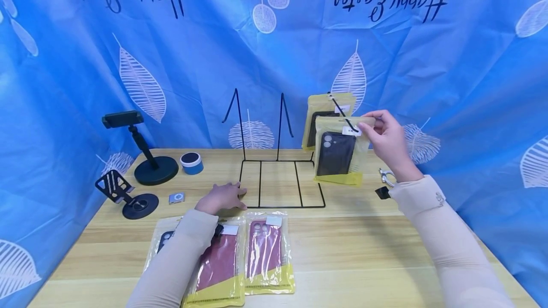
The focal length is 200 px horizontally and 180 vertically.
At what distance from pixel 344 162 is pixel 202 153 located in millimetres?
513

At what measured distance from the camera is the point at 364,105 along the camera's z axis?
664 mm

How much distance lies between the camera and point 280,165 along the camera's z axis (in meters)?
0.709

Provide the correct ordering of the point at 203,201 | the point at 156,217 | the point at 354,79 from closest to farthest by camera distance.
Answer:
the point at 203,201, the point at 156,217, the point at 354,79

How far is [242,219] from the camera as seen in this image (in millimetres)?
527

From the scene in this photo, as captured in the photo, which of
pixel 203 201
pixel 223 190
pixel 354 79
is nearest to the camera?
pixel 203 201

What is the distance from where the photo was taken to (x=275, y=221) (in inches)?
20.64

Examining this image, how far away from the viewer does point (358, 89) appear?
62.4cm

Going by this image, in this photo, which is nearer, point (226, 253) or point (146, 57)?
point (226, 253)

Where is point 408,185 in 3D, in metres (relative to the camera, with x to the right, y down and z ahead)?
(0.254, 0.065, 0.376)

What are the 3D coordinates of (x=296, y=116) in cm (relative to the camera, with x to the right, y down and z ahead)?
(7.6, -14.3, 68.2)

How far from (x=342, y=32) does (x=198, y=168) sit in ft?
1.984

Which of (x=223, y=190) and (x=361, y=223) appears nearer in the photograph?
(x=223, y=190)

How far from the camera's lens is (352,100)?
517mm

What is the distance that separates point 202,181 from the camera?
2.073 feet

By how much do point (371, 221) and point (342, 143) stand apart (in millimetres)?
275

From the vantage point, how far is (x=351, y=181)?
49.9 centimetres

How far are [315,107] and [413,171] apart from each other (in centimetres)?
27.6

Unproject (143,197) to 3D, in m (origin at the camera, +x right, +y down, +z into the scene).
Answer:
(-0.370, 0.137, 0.563)

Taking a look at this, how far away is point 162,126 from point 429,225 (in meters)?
0.792

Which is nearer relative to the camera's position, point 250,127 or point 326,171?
point 326,171

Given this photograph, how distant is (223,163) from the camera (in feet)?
2.320

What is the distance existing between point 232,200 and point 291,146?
0.385 meters
